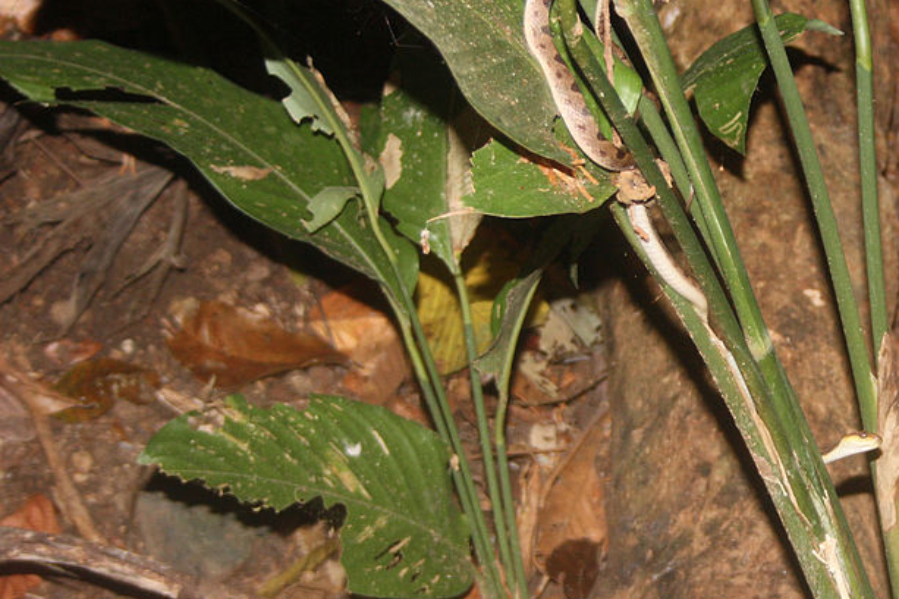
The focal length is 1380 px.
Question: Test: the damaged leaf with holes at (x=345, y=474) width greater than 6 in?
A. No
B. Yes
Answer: A

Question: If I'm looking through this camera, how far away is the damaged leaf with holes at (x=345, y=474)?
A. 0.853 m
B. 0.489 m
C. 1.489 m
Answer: A

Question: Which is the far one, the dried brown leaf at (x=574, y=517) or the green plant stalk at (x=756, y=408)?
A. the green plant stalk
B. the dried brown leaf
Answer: B

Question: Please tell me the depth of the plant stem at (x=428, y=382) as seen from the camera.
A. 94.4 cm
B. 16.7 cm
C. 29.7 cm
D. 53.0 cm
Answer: A

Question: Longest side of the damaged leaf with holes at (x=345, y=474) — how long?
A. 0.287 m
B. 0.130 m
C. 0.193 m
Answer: C

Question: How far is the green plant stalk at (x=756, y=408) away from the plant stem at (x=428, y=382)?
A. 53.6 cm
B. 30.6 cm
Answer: B

